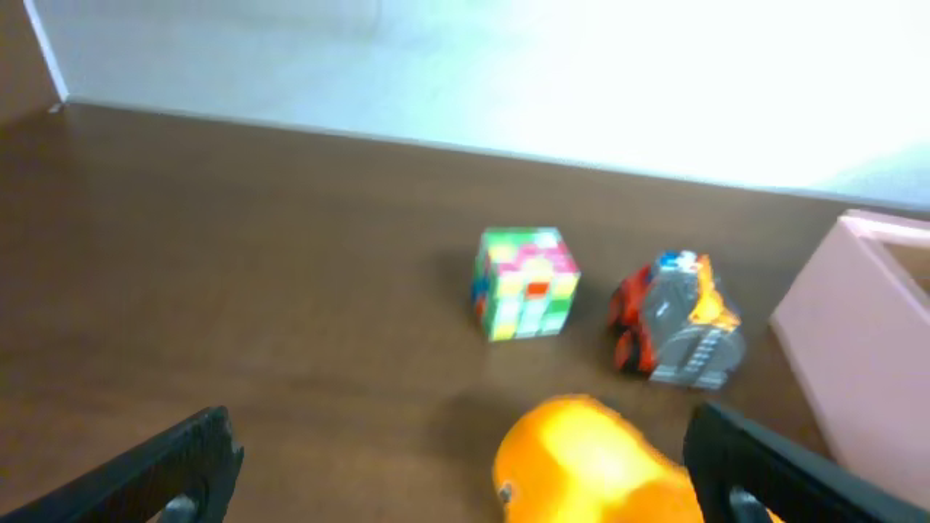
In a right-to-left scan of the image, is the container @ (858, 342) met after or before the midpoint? before
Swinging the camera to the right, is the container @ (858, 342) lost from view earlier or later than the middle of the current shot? later
